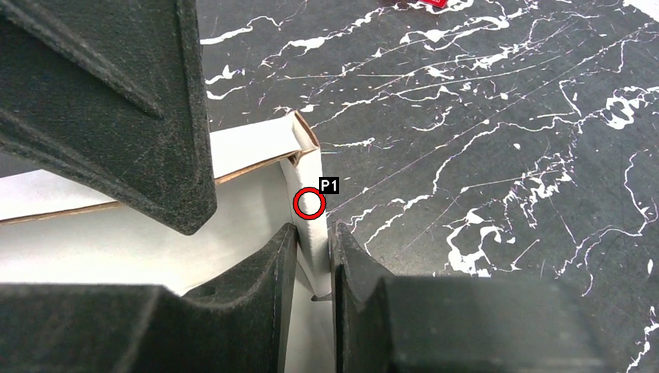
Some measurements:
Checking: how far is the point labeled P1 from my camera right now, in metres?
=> 0.12
